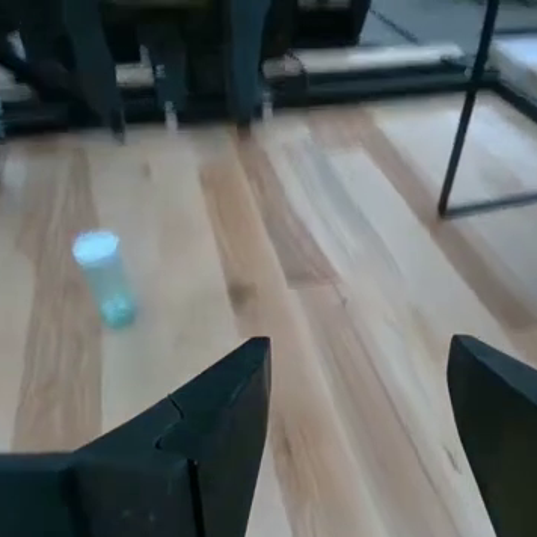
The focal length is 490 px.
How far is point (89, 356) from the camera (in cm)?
30.7
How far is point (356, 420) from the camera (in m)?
0.282
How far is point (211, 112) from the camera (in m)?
0.536
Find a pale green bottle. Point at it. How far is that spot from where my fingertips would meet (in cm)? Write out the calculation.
Where the fingertips would meet: pixel (363, 356), depth ≈ 10.9 cm
Pale green bottle: pixel (101, 282), depth ≈ 29.7 cm
Forward = object depth − fingertip depth = 29.7 − 10.9 = 18.8 cm
Right of the fingertips ≈ -14.2 cm
Down from the fingertips ≈ -1.3 cm
Distance = √(forward² + right² + down²) = √(18.8² + (-14.2)² + (-1.3)²) = 23.6 cm
